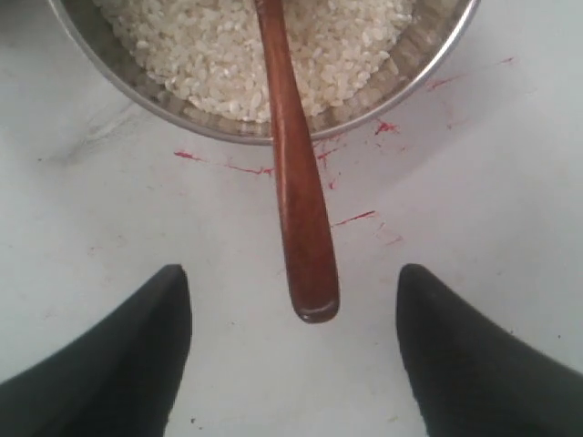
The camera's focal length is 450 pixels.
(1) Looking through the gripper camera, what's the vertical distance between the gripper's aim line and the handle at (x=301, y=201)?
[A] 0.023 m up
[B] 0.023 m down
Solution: A
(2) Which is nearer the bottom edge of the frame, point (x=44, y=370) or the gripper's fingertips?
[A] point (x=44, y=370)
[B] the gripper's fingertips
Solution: A
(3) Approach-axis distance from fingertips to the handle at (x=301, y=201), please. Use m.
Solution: 0.027 m
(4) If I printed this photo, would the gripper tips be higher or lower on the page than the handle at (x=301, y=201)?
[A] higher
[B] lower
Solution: B
